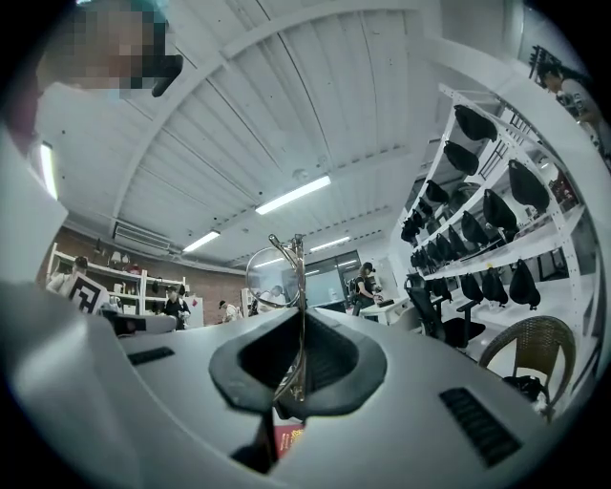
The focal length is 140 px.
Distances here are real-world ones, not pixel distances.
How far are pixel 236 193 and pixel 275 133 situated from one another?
130.2 centimetres

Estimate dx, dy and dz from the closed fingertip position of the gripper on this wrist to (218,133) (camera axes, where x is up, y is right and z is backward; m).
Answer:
(1.239, -0.964, -1.132)

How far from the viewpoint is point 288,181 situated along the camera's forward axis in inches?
85.53

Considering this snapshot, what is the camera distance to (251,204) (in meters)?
2.479

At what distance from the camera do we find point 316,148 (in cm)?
170.6

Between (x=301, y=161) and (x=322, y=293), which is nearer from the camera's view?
(x=301, y=161)

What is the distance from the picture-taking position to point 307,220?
334.4 cm

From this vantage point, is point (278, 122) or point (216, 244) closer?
point (278, 122)

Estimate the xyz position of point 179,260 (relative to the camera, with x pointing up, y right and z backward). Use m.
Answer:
(-0.575, -3.490, -3.201)

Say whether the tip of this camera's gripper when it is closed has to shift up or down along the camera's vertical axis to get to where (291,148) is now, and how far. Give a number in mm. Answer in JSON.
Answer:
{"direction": "up", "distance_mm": 1213}

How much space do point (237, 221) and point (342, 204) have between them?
220.0 cm

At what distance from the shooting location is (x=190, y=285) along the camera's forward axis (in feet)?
11.194

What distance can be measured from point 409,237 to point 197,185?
3.182 meters

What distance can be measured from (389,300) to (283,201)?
2.216 metres

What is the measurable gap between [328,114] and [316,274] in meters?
4.578

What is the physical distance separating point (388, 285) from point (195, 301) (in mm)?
5567

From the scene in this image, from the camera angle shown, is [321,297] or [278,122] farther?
[321,297]

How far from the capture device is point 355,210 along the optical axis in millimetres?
3336

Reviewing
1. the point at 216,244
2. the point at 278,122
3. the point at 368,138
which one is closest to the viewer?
the point at 278,122

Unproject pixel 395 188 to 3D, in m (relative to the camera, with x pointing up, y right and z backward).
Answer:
(1.110, 1.973, -2.738)

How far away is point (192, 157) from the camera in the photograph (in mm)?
1375

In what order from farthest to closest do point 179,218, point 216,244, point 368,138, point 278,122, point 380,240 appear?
point 380,240
point 216,244
point 179,218
point 368,138
point 278,122

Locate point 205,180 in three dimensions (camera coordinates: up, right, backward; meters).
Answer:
(0.852, -1.447, -1.763)

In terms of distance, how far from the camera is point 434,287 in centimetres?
135.4

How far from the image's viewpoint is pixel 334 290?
15.302 feet

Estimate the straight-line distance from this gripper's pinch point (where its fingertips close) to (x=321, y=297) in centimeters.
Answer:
503.2

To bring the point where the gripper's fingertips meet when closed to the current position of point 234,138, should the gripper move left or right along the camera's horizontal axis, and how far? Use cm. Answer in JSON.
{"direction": "left", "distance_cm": 80.9}
